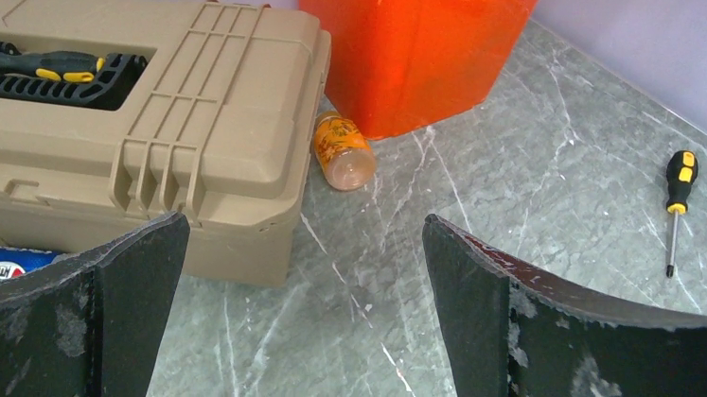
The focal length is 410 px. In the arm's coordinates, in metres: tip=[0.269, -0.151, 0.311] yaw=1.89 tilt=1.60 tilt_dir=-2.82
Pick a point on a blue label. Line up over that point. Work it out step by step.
Blue label: at (1, 264)
Spot straight below the gripper: below the picture
Gap right in the picture ≈ -0.293 m
Gap up in the picture ≈ 0.099 m
Picture right, in the arm's axes = (cos(yaw), sin(yaw)) = (cos(1.89), sin(1.89)) = (-0.314, 0.949)
Picture up, in the arm's axes = (-sin(yaw), cos(yaw)) = (-0.949, -0.314)
Move = gap right × picture right + gap up × picture up = -0.293 × (-0.314, 0.949) + 0.099 × (-0.949, -0.314) = (-0.002, -0.309) m
Goal = tip + move = (0.269, -0.151) + (-0.002, -0.309) = (0.267, -0.460) m
Distance to move = √((-0.002)² + (-0.309)²) = 0.309 m
Lined up before the move (within 0.02 m)? 0.309 ≥ 0.02, so no
